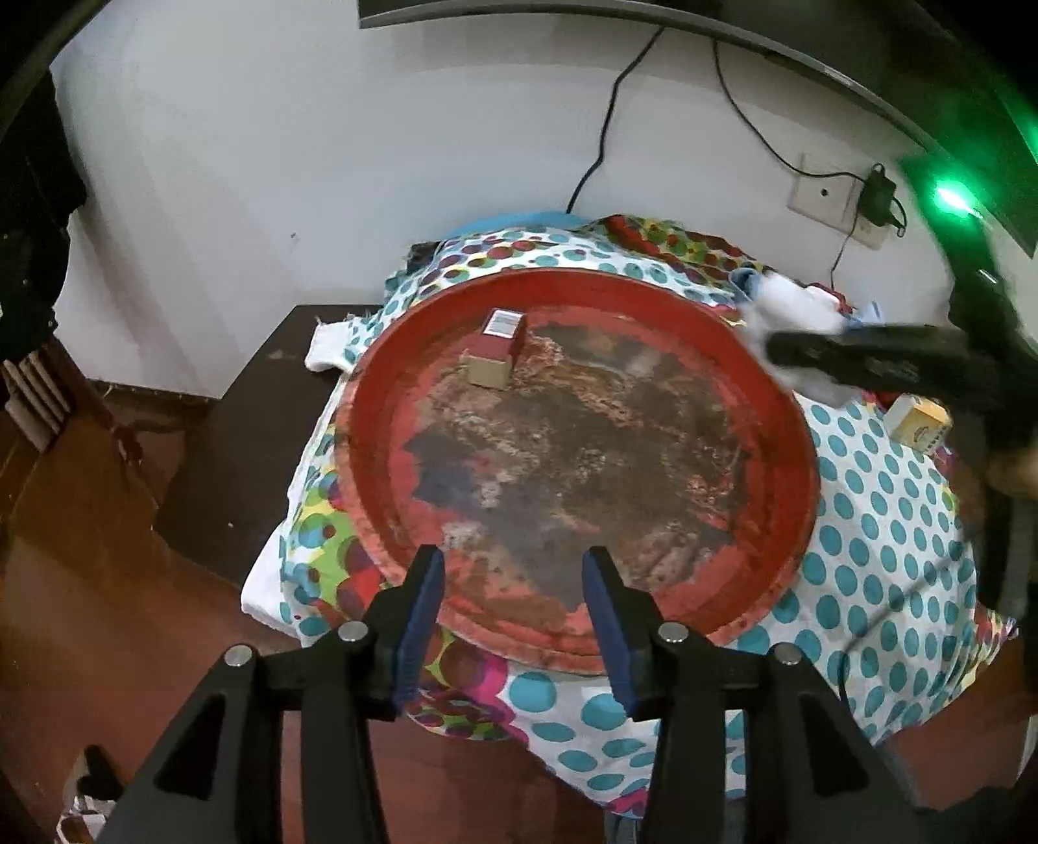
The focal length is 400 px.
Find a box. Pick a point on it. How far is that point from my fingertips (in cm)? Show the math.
Where the fingertips would meet: at (510, 550), depth ≈ 13.1 cm
Box: at (492, 356), depth ≈ 28.0 cm
Ahead = object depth - fingertip depth = 28.0 - 13.1 = 14.9 cm
Right of the fingertips ≈ -1.4 cm
Down from the fingertips ≈ -9.9 cm
Total distance = √(ahead² + right² + down²) = √(14.9² + (-1.4)² + (-9.9)²) = 17.9 cm
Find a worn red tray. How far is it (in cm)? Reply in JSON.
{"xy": [636, 432], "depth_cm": 27.5}
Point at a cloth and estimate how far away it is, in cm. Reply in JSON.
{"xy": [571, 725], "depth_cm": 17.3}
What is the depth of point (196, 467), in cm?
42.6
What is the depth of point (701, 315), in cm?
31.3
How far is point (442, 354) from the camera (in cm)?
32.2
